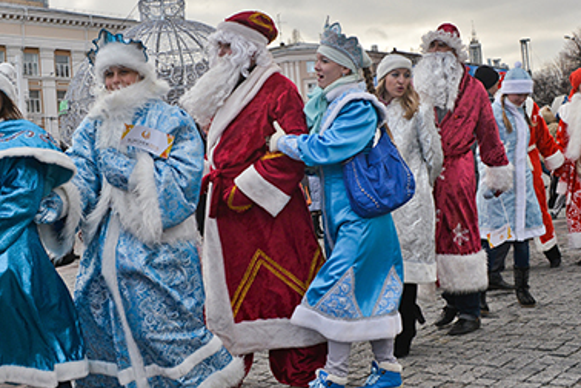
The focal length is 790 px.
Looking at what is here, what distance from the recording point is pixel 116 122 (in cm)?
379

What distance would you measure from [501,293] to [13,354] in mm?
4775

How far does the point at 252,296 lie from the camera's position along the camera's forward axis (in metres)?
4.07

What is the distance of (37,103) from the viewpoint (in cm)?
5776

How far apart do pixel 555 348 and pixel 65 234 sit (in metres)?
2.95

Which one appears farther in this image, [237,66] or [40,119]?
[40,119]

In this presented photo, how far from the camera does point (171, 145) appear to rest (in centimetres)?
381

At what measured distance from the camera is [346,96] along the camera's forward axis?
13.1 feet

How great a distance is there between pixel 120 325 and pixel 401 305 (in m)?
1.92

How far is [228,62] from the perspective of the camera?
420cm

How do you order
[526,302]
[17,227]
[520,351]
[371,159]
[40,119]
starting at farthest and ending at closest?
[40,119] > [526,302] > [520,351] > [371,159] > [17,227]

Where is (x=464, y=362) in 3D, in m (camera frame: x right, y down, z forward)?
(1.01, 0.98, 4.60)

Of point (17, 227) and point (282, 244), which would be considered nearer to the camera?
point (17, 227)

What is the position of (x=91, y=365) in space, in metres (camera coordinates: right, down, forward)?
(-0.94, 0.81, 3.75)

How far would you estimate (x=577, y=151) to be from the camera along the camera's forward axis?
27.5 ft

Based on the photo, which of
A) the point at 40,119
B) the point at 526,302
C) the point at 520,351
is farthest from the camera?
the point at 40,119

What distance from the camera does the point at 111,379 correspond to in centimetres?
374

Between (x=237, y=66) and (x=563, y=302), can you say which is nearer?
(x=237, y=66)

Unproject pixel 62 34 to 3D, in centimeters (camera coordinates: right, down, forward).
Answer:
(-1707, -1190, 5880)

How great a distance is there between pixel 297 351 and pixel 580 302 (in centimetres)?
301

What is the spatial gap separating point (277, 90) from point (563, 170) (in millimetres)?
5425

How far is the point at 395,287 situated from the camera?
13.1 ft

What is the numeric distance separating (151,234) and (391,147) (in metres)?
1.34
